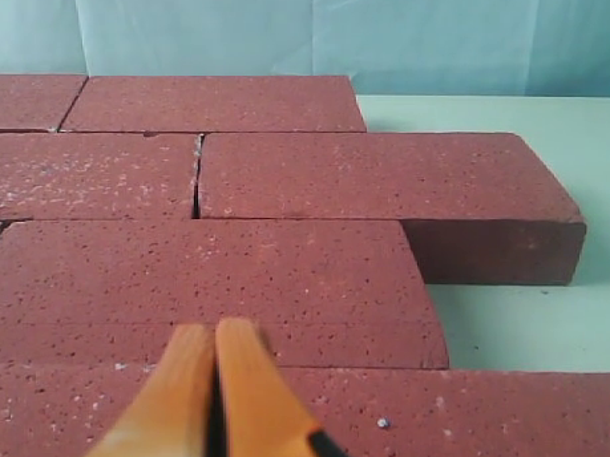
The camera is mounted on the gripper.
To bring the tool in line with the askew brick at <68, 291>, nudge it left.
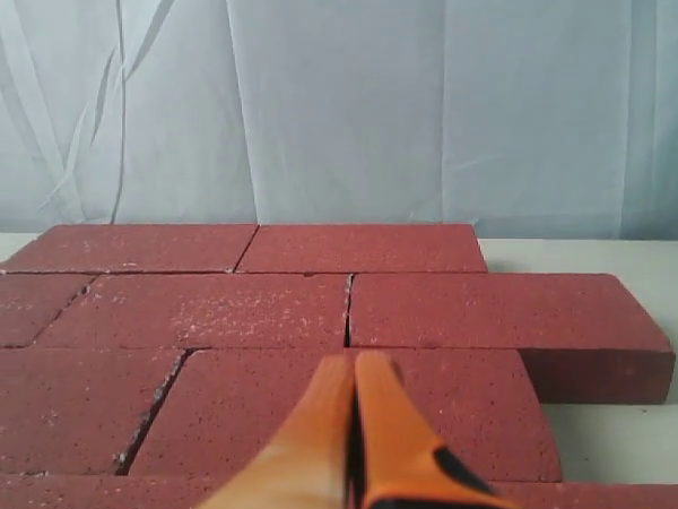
To bring the tool in line with the askew brick at <591, 345>, nudge it right.
